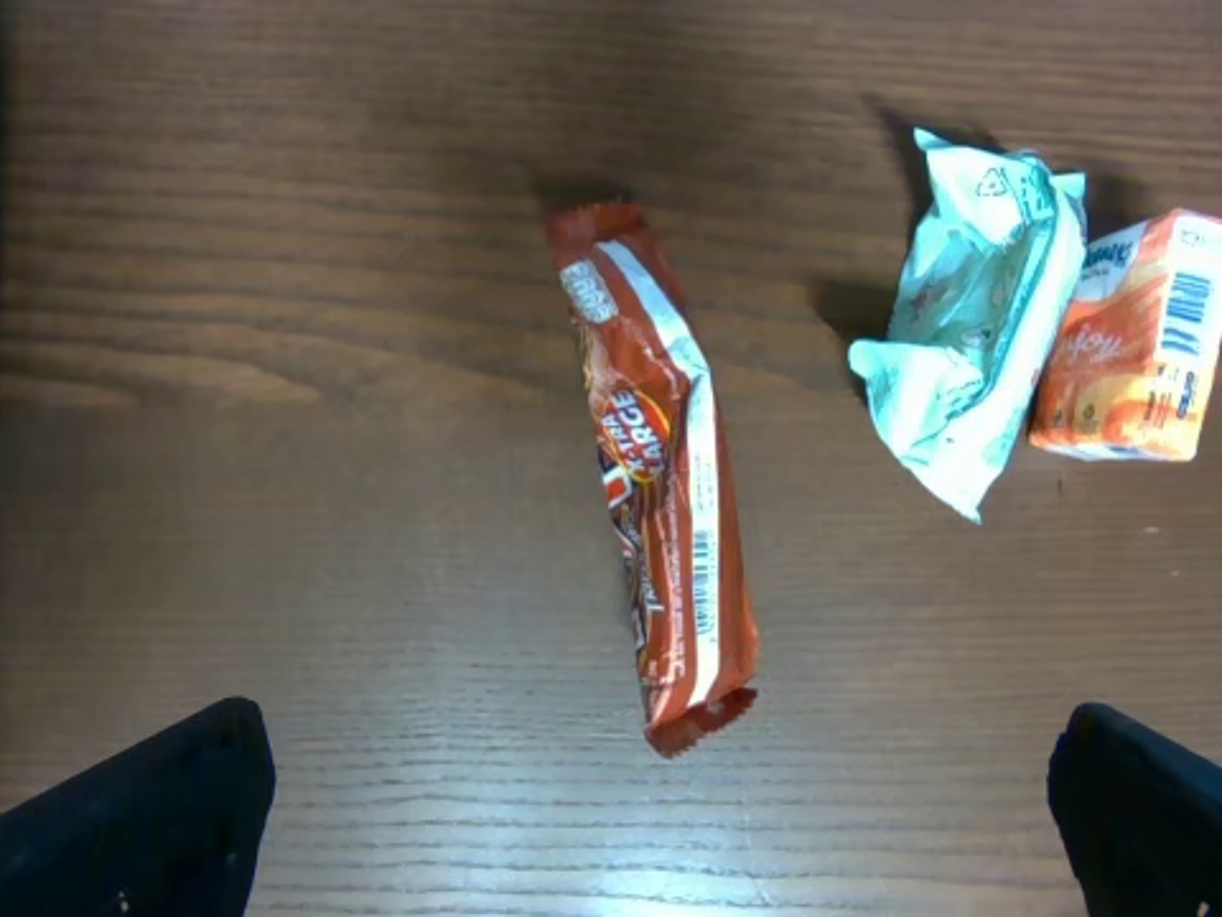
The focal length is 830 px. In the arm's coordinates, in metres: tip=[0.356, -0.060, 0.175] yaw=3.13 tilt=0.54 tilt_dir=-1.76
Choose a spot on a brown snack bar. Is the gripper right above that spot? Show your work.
Brown snack bar: pixel (653, 398)
Where the gripper would land: (594, 599)
Gap right in the picture ≈ 0.015 m
Gap up in the picture ≈ 0.064 m
Picture right, in the arm's axes = (cos(yaw), sin(yaw)) = (cos(3.13), sin(3.13)) = (-1.000, 0.012)
Picture up, in the arm's axes = (-sin(yaw), cos(yaw)) = (-0.012, -1.000)
Move = gap right × picture right + gap up × picture up = 0.015 × (-1.000, 0.012) + 0.064 × (-0.012, -1.000) = (-0.016, -0.064) m
New position = tip + move = (0.356, -0.060) + (-0.016, -0.064) = (0.340, -0.124) m
Length of the move = √((-0.016)² + (-0.064)²) = 0.066 m
Lined up (within 0.02 m)? 0.066 ≥ 0.02, so no
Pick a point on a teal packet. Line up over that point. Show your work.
Teal packet: pixel (996, 250)
Where the gripper would land: (594, 599)
Gap right in the picture ≈ 0.121 m
Gap up in the picture ≈ 0.111 m
Picture right, in the arm's axes = (cos(yaw), sin(yaw)) = (cos(3.13), sin(3.13)) = (-1.000, 0.012)
Picture up, in the arm's axes = (-sin(yaw), cos(yaw)) = (-0.012, -1.000)
Move = gap right × picture right + gap up × picture up = 0.121 × (-1.000, 0.012) + 0.111 × (-0.012, -1.000) = (-0.122, -0.110) m
New position = tip + move = (0.356, -0.060) + (-0.122, -0.110) = (0.234, -0.170) m
Length of the move = √((-0.122)² + (-0.110)²) = 0.164 m
Lined up before the move (within 0.02 m)? 0.164 ≥ 0.02, so no
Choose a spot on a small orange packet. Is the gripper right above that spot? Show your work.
Small orange packet: pixel (1121, 403)
Where the gripper would land: (594, 599)
Gap right in the picture ≈ 0.155 m
Gap up in the picture ≈ 0.064 m
Picture right, in the arm's axes = (cos(yaw), sin(yaw)) = (cos(3.13), sin(3.13)) = (-1.000, 0.012)
Picture up, in the arm's axes = (-sin(yaw), cos(yaw)) = (-0.012, -1.000)
Move = gap right × picture right + gap up × picture up = 0.155 × (-1.000, 0.012) + 0.064 × (-0.012, -1.000) = (-0.156, -0.062) m
New position = tip + move = (0.356, -0.060) + (-0.156, -0.062) = (0.200, -0.122) m
Length of the move = √((-0.156)² + (-0.062)²) = 0.168 m
Lined up (within 0.02 m)? 0.168 ≥ 0.02, so no
